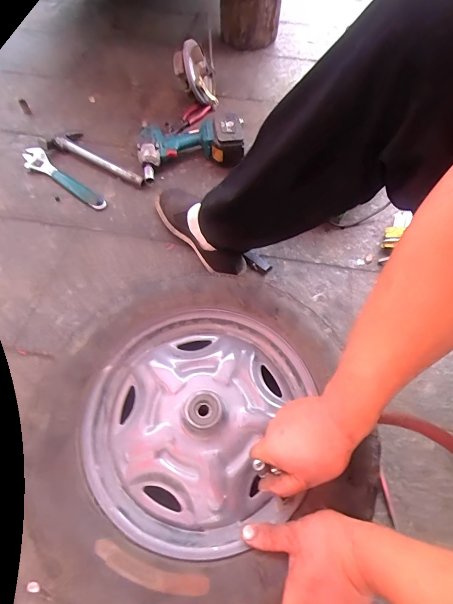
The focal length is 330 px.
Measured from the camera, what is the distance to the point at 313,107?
0.361 meters

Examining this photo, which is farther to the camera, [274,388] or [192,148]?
[192,148]

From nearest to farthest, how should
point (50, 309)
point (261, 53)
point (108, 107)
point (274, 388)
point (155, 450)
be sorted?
1. point (155, 450)
2. point (274, 388)
3. point (50, 309)
4. point (108, 107)
5. point (261, 53)

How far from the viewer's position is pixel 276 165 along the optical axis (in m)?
0.422

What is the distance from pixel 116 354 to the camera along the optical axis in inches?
19.86

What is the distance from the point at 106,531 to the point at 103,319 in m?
0.281

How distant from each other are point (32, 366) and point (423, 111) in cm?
65.6

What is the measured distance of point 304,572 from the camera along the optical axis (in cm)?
33.1

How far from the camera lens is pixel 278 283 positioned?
68.9 centimetres

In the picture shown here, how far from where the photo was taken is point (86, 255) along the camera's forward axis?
0.721 metres

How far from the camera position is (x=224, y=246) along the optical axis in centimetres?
58.2

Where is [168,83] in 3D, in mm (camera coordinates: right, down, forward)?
(-176, -658, 1002)

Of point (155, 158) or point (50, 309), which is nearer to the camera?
point (50, 309)

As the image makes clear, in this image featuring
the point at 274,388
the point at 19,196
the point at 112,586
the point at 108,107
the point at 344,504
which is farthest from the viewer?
the point at 108,107

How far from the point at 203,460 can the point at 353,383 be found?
23.4 cm

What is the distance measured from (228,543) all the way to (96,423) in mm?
228

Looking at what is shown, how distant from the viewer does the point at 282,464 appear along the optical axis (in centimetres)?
38.0

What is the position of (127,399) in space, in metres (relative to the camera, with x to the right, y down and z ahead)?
(-0.148, 0.146, 0.499)

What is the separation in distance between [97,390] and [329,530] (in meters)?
0.341

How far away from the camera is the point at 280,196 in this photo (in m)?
0.448

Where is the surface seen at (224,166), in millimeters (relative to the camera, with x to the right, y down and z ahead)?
(-6, -347, 856)

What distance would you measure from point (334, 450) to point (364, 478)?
0.349 feet

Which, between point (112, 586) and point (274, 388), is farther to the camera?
point (274, 388)
